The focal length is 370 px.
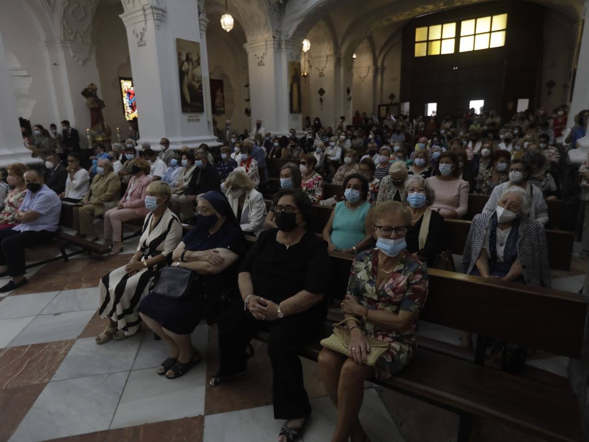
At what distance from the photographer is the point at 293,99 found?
13.1m

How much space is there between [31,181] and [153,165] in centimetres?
318

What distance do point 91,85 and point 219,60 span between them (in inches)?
292

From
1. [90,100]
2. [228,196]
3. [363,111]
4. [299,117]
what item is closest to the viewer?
[228,196]

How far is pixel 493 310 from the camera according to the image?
1.90m

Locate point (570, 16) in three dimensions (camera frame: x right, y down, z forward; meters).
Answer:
(11.50, -8.52, 15.28)

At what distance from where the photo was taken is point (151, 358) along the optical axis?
108 inches

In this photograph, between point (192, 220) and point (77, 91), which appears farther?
point (77, 91)

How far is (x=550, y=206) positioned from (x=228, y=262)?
10.7ft

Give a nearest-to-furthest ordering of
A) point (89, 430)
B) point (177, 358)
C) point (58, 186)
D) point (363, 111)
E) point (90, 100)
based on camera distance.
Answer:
point (89, 430), point (177, 358), point (58, 186), point (90, 100), point (363, 111)

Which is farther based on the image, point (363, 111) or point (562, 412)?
point (363, 111)

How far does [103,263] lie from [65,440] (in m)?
2.95

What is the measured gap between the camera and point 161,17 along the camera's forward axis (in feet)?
26.3

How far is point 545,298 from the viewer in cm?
174

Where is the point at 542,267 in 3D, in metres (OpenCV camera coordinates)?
(1.70, 0.32, 2.53)

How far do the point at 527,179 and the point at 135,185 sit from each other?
5053 mm

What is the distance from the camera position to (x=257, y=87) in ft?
42.8

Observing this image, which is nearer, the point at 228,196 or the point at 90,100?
the point at 228,196

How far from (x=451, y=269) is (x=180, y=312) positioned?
2.17m

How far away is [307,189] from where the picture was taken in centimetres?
498

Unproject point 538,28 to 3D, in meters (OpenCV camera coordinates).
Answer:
(11.22, -8.85, 16.86)

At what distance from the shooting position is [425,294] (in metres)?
1.88

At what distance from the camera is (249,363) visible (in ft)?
8.69
